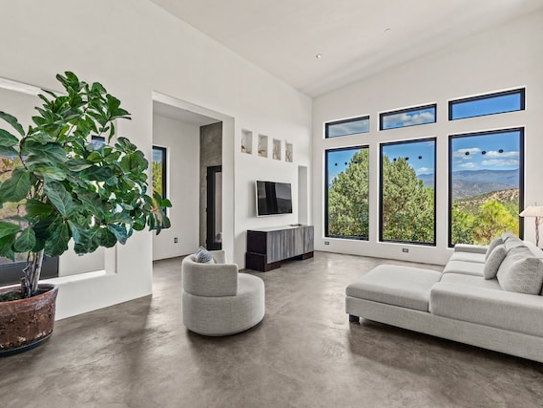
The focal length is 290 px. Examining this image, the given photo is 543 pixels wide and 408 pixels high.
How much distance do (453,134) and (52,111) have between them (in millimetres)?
6208

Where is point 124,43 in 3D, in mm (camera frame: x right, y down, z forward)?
(-1810, -1982, 3717)

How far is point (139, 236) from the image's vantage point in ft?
12.7

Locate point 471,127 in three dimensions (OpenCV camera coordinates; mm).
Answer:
(3767, -1435, 5378)

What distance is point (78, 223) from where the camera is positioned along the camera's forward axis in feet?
7.86

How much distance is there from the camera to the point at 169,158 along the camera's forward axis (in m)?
6.69

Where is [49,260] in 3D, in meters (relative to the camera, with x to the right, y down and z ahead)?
(-3.44, 0.87, 4.71)

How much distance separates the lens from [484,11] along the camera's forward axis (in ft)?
15.2

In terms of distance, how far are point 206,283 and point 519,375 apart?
2.56 m

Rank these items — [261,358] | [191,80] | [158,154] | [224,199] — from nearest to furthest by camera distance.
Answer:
[261,358] < [191,80] < [224,199] < [158,154]

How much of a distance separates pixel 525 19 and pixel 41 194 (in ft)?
24.1

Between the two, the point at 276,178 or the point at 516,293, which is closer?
the point at 516,293

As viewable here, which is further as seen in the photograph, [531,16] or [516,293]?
[531,16]

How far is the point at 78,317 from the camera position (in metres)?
3.27

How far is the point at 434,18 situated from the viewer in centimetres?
467

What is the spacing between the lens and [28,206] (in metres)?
2.17

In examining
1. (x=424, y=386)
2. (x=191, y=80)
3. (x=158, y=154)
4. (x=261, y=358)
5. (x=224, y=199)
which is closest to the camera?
(x=424, y=386)

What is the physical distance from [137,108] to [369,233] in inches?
202

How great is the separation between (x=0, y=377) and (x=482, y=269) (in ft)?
15.1

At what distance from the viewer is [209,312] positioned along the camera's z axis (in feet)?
8.94

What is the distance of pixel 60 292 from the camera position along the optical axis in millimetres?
3213

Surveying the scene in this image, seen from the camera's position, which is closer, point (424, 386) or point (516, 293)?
point (424, 386)

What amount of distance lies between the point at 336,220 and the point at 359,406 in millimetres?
5567
